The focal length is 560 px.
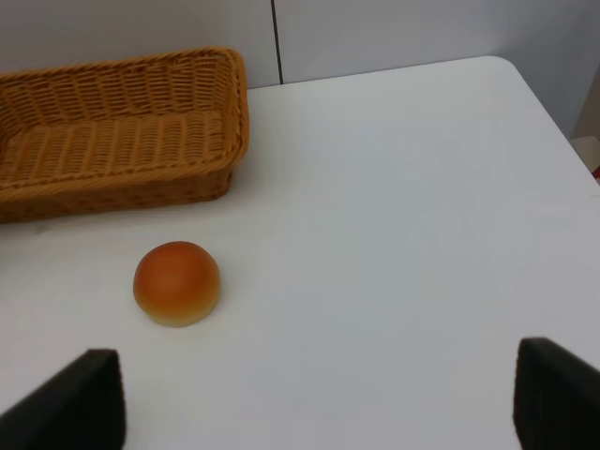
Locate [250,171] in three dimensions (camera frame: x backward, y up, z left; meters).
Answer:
(-0.567, 0.058, 0.048)

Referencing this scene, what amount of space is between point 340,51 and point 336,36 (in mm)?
20

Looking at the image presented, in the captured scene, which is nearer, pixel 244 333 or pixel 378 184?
pixel 244 333

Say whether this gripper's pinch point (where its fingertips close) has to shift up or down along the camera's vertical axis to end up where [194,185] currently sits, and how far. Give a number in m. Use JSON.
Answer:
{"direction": "up", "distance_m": 0.070}

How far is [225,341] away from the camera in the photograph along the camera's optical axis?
1.427 feet

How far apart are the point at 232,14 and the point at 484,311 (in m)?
0.386

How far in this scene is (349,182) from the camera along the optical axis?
0.544 metres

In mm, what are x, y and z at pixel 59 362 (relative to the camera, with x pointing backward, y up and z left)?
(-436, -102, 183)

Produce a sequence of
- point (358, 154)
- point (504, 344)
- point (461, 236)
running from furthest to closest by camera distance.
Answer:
point (358, 154)
point (461, 236)
point (504, 344)

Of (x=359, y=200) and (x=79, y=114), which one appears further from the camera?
(x=79, y=114)

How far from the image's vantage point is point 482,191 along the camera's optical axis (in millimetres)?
519

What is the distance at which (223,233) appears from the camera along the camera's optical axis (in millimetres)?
512

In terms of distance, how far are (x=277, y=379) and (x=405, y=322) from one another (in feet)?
0.349

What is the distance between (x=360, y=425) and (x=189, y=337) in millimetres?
147

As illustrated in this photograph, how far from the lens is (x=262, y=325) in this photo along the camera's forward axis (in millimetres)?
442

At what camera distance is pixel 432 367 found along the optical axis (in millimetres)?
405

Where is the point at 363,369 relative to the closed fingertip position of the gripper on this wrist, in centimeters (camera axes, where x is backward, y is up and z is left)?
(-28.9, -7.1, -4.2)

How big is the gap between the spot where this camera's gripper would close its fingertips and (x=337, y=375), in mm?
299

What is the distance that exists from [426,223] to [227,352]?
0.206 m

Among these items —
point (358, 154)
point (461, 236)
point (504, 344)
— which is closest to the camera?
point (504, 344)

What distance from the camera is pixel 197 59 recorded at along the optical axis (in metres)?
0.592

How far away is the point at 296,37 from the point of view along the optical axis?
0.618 meters

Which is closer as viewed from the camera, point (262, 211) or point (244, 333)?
point (244, 333)

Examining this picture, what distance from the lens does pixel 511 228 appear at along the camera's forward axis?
487 mm

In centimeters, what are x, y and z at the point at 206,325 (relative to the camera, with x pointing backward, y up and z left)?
(-44.6, -7.6, 7.3)

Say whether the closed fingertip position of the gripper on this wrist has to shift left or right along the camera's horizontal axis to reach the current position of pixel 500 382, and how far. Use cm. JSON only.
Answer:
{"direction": "right", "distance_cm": 13.4}

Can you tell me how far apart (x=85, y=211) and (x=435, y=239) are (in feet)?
1.061
